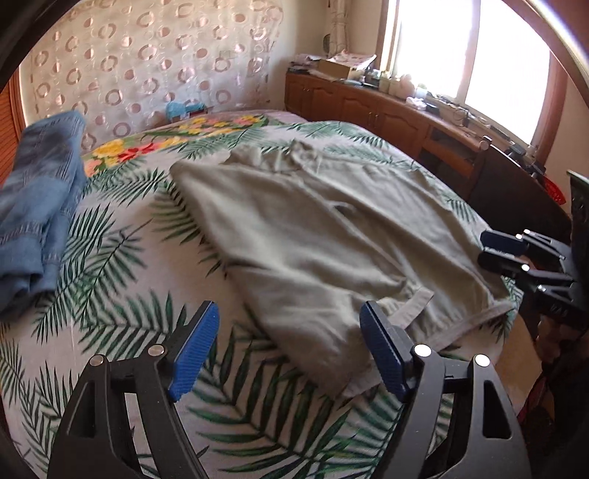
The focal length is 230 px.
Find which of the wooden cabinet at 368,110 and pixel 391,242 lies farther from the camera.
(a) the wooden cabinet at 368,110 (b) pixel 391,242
a

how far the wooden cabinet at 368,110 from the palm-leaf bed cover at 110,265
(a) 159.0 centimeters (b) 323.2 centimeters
a

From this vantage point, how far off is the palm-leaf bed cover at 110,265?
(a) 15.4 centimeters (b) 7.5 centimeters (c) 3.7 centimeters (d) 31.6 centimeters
a

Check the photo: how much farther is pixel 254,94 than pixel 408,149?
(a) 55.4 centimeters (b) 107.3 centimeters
a

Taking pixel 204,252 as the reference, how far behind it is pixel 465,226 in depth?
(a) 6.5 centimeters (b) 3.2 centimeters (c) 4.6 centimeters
a

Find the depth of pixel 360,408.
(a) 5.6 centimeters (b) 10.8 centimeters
b

